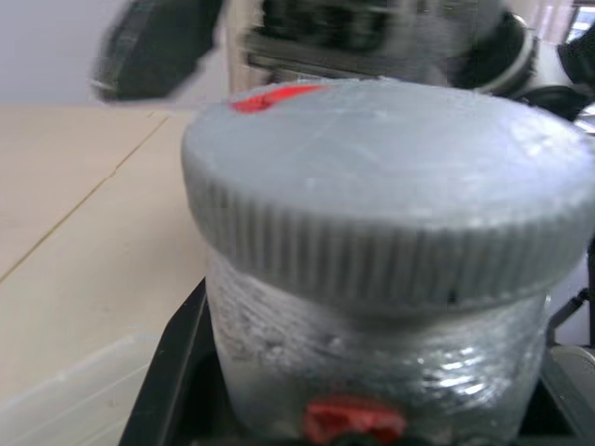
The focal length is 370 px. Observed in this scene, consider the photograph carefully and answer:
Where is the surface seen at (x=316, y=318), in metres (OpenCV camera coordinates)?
(0.003, 0.016, 0.060)

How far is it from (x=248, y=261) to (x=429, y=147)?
3.8 centimetres

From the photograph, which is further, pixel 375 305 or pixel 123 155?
pixel 123 155

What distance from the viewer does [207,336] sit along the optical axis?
67mm

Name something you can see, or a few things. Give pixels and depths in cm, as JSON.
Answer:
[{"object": "grey lid", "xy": [390, 224], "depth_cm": 5.2}]

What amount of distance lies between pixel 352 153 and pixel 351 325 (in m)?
0.03

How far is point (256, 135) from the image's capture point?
70 mm

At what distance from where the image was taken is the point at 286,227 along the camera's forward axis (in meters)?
0.06

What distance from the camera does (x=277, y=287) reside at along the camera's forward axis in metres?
0.06

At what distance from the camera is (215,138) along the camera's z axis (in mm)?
69

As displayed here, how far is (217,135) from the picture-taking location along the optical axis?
0.07m

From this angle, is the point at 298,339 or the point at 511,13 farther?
the point at 511,13

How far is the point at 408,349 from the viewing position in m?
0.06

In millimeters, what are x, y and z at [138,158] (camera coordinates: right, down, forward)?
(-207, -84, 482)

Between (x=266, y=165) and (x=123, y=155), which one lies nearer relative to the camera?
(x=266, y=165)

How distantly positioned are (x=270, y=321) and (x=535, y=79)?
11.40 inches

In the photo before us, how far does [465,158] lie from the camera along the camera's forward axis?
6.4cm
